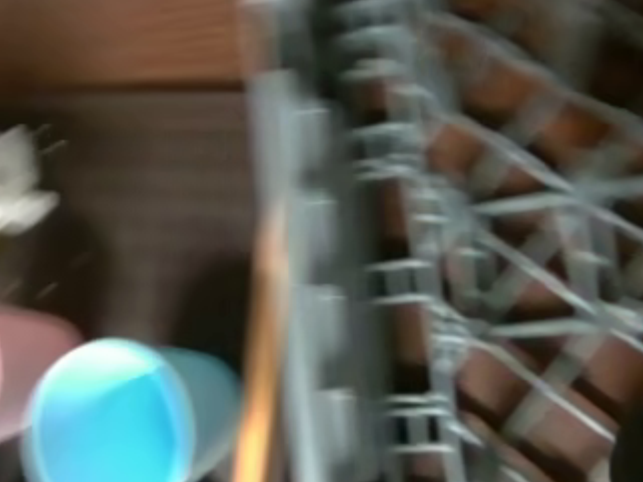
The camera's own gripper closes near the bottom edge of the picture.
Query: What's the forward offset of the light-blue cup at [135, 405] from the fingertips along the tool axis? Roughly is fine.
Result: 19 cm.
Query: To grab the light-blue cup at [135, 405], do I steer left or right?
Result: From what I can see, left.
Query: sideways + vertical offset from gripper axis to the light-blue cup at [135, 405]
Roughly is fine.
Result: Move the gripper 7 cm left and 15 cm down.
